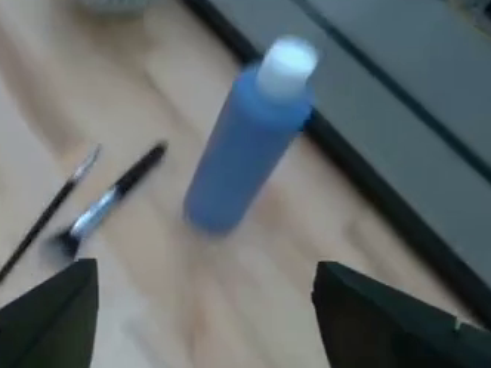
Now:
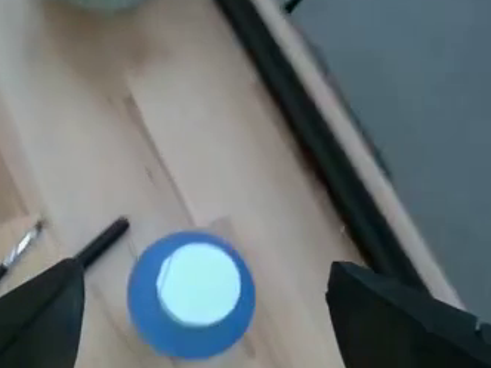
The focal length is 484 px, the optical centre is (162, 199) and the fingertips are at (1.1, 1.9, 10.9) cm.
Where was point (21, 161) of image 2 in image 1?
[69, 111]
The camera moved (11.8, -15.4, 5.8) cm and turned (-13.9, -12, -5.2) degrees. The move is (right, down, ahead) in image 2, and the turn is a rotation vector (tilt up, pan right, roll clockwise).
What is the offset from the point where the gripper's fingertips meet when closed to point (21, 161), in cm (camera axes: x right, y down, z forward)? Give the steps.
In image 1: (69, 111)
Lens distortion: small
Without the rotation = (69, 111) rotated by (13.9, 12, 5.2) degrees = (183, -20)
Shift in y = -20 - 161 = -181 px
Pixels from centre = -20 - 199 = -219 px
Depth = (focal length * move down - pixels from centre * move ahead) / shift = (484 * (-15.4) - (-219) * 5.8) / (-181) = (-7453.6 - (-1270.2)) / (-181) = -6183.4 / (-181) = 34.2 cm
Right of the camera = (x - centre x) * depth / focal length = (21 - 162) * 34.2 / 484 = -10.0 cm
Down from the camera = (y - centre y) * depth / focal length = (161 - 199) * 34.2 / 484 = -2.7 cm
From the fingertips = (right, down, depth) - fingertips = (-10.0, -2.7, 34.2) - (1.1, 1.9, 10.9) = (-11.1, -4.6, 23.3) cm
Between the fingers? no
